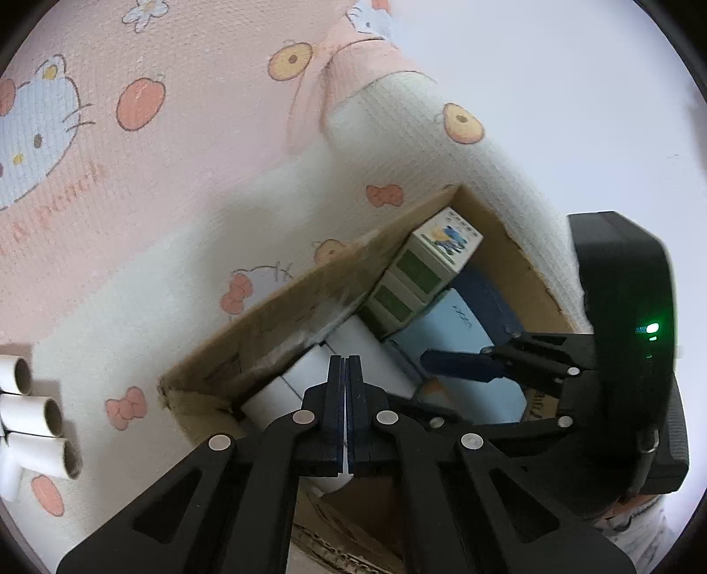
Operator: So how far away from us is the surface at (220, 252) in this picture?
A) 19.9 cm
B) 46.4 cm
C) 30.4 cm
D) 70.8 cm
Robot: C
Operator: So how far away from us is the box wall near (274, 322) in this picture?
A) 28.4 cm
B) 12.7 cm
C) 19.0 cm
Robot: B
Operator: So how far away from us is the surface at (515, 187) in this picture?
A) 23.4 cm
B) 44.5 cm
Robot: A
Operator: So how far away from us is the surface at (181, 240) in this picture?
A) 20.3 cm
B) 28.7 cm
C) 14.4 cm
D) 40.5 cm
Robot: B
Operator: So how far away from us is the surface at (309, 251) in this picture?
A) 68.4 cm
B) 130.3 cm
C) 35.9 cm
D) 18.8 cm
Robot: C
